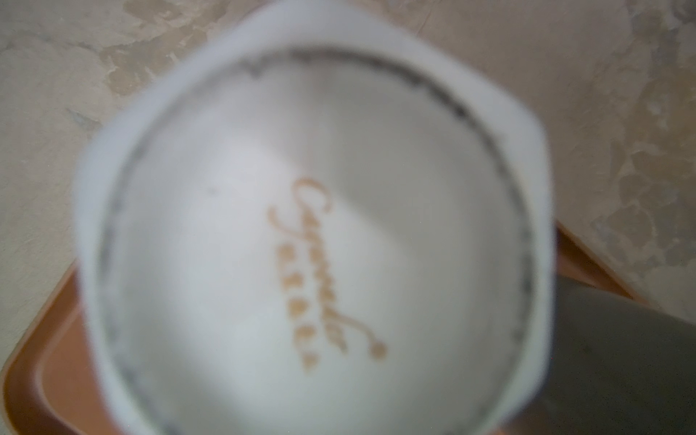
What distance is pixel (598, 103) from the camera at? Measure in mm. 141
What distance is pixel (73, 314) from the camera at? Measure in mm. 136
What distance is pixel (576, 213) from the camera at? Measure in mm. 146
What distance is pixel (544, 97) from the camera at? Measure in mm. 140
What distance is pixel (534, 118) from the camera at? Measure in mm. 141
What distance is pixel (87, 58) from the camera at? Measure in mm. 131
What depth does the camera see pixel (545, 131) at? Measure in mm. 142
